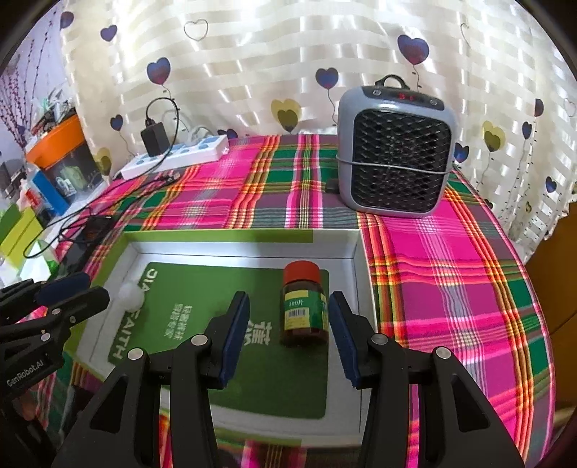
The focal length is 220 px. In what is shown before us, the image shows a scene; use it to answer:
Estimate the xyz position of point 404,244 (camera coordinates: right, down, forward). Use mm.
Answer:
(112, 3, 191)

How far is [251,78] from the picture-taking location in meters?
0.34

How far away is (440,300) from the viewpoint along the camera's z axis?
0.15 m

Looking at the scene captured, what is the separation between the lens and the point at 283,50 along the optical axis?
28.7 centimetres

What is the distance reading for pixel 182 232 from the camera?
0.18 metres

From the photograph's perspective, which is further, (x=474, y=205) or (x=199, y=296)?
(x=474, y=205)

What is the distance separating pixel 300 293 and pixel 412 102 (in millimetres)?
178

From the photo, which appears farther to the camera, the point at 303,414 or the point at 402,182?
the point at 402,182

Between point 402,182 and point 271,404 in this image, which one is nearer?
point 271,404

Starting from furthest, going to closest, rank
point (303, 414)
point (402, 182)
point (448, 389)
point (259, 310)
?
point (402, 182) → point (259, 310) → point (303, 414) → point (448, 389)

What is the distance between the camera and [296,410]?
0.357 ft

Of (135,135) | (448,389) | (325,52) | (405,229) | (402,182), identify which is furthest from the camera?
(135,135)

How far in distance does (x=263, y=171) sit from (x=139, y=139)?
1.347ft

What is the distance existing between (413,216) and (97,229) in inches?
17.17

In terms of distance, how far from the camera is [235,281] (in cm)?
18.2

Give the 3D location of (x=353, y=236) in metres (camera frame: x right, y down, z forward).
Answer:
(0.052, -0.004, 0.168)

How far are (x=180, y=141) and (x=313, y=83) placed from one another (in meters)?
0.33

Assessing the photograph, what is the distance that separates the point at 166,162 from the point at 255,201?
25.1 cm

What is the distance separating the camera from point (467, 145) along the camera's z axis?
0.32 meters

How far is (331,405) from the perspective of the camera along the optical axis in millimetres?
109

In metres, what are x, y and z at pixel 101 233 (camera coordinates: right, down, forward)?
(-0.280, -0.013, 0.249)

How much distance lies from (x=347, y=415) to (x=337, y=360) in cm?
4.0

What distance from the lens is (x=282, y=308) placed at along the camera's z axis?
136 millimetres
